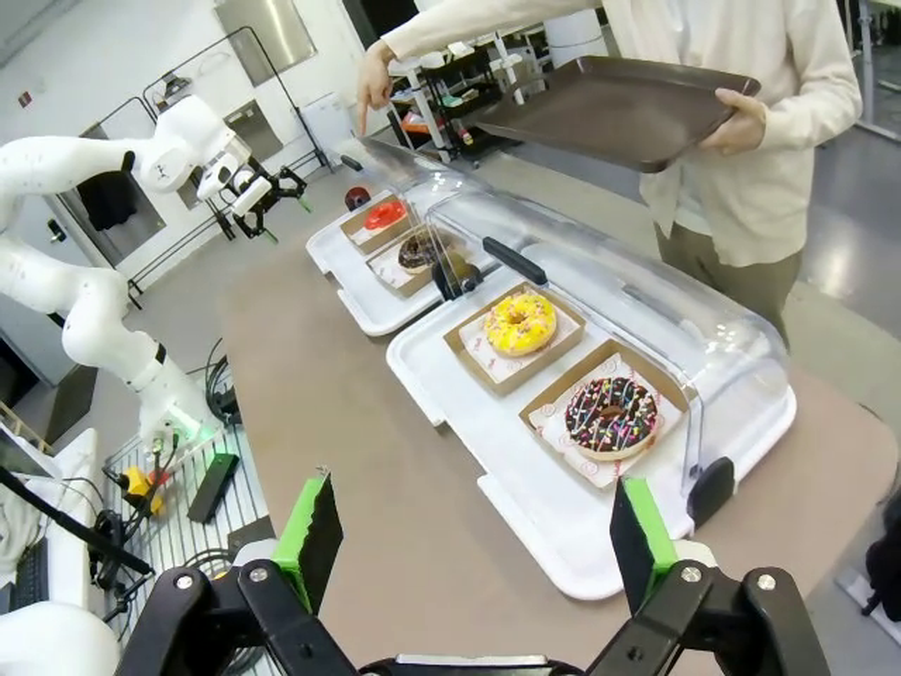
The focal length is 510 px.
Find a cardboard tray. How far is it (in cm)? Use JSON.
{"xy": [549, 355], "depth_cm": 59.9}
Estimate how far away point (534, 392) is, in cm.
58.6
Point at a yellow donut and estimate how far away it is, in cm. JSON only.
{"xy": [521, 324], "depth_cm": 63.3}
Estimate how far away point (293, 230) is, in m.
3.268
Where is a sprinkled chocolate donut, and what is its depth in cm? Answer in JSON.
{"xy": [611, 416], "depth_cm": 48.8}
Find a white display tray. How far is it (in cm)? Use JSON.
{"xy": [552, 507], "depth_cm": 47.8}
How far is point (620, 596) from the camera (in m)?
0.399
